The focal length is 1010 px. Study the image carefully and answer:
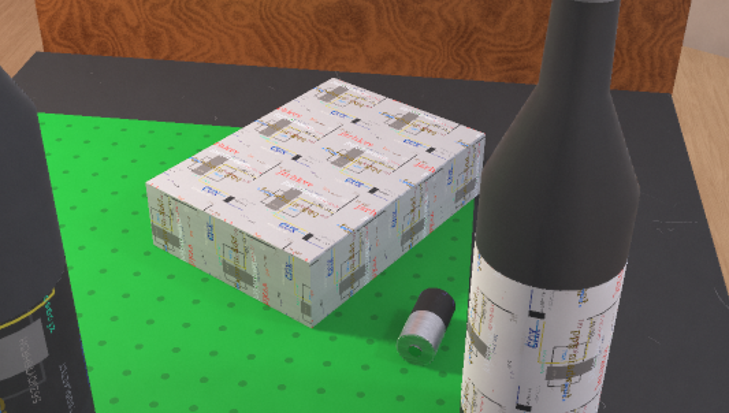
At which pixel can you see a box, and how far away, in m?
[316,197], 0.706 m

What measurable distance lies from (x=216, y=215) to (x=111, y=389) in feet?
0.442

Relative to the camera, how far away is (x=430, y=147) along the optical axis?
2.511 feet

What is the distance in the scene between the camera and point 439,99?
952 millimetres

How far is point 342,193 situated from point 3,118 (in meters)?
0.326

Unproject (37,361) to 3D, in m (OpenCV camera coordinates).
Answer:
(-0.150, 0.071, 0.466)

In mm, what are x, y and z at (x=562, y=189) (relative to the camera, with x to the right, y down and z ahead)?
(89, -8, 450)

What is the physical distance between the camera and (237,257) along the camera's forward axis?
0.692 m

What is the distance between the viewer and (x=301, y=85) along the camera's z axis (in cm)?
97.1

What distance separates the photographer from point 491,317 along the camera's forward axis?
50.1 cm

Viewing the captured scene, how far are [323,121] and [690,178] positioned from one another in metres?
0.311

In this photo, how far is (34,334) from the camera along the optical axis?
45.8 centimetres

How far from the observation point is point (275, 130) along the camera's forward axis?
0.783m

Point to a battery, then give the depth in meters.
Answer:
(426, 327), 0.640 meters

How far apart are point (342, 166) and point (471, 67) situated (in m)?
0.329

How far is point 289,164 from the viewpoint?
74.2cm
